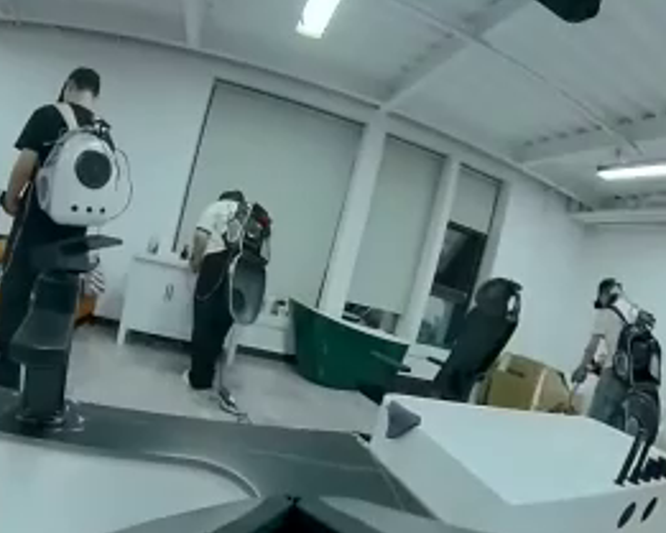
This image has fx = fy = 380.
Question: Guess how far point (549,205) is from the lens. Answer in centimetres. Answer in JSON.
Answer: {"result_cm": 454.7}

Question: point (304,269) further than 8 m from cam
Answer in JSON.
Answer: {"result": false}

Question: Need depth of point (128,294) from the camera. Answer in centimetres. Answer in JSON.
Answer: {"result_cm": 271.9}

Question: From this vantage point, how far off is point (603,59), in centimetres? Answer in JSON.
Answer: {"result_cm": 229.8}

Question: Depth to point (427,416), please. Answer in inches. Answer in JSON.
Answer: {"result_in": 49.7}

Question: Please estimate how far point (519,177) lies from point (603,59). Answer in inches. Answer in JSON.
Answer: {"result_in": 83.9}

